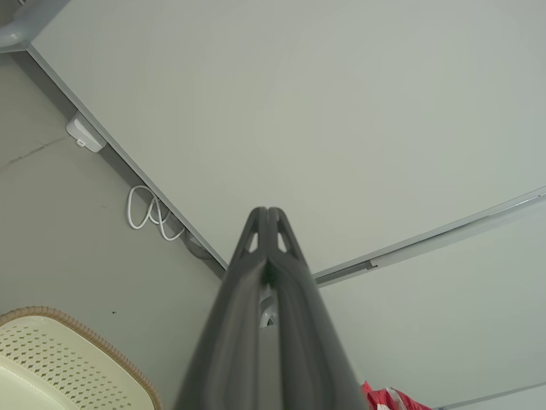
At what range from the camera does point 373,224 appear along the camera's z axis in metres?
0.82

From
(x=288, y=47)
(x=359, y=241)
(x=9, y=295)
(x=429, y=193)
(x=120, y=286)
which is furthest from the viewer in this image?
(x=359, y=241)

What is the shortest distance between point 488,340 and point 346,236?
82.5cm

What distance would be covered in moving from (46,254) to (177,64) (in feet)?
1.54

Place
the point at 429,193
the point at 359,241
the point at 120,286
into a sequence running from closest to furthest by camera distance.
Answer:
the point at 120,286
the point at 429,193
the point at 359,241

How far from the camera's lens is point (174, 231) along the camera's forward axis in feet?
2.90

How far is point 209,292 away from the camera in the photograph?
915mm

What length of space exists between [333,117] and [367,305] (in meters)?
0.71

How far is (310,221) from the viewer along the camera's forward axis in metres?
0.82

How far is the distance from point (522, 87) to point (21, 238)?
3.552ft

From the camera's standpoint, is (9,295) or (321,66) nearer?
(9,295)

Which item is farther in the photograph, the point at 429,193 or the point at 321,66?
the point at 429,193

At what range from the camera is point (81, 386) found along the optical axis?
43.4 centimetres

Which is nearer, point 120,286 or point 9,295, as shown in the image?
point 9,295

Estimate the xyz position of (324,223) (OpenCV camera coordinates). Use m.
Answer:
(0.153, 0.055, 0.823)

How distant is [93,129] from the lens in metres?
0.70

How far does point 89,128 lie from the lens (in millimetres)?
694

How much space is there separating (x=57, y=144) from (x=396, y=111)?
80.2 centimetres

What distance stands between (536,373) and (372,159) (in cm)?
139.9

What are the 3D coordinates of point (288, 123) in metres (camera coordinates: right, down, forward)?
(0.037, -0.197, 0.664)

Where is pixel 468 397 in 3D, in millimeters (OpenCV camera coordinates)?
(971, 957, 1345)

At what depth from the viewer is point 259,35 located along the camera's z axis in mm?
564

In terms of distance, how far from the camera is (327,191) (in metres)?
0.76
